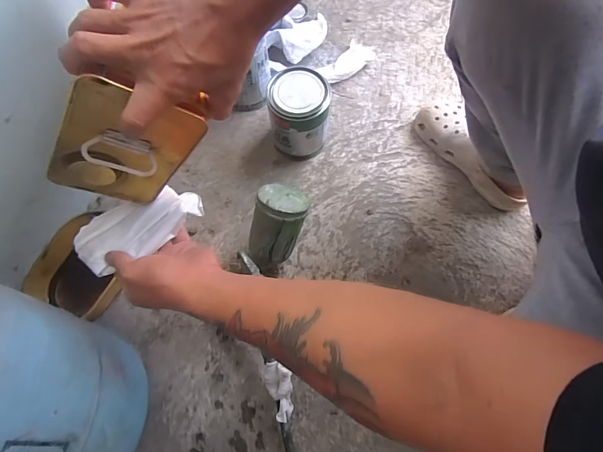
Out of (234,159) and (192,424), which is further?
(234,159)

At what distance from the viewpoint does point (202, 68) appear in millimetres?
279

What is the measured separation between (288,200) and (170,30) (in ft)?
0.980

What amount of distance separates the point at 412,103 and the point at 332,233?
32.6 cm

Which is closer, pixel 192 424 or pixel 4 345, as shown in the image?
pixel 4 345

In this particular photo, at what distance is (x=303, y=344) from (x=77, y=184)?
0.296 m

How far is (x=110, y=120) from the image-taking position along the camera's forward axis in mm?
321

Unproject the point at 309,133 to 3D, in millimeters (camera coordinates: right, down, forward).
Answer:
(13, -156, 612)

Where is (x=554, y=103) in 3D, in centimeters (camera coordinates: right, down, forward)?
(24.9, -12.0, 35.3)

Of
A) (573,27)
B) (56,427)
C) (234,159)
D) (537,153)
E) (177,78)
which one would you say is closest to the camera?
(177,78)

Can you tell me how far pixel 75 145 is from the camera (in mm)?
340

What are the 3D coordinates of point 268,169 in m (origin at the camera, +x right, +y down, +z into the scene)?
(-0.063, -0.108, 0.694)

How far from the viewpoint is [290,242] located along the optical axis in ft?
1.847

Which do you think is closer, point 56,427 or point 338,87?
point 56,427

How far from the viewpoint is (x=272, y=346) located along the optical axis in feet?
0.913

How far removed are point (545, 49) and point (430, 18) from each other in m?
0.572

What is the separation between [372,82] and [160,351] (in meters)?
0.647

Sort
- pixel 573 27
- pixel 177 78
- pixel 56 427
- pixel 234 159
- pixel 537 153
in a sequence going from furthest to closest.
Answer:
pixel 234 159 > pixel 537 153 > pixel 56 427 > pixel 573 27 > pixel 177 78

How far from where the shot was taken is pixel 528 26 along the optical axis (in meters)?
0.327

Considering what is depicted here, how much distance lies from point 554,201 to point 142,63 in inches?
16.50

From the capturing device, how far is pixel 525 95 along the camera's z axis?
36.4cm

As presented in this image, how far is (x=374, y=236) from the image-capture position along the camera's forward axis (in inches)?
25.66

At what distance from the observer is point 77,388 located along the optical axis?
0.377 meters
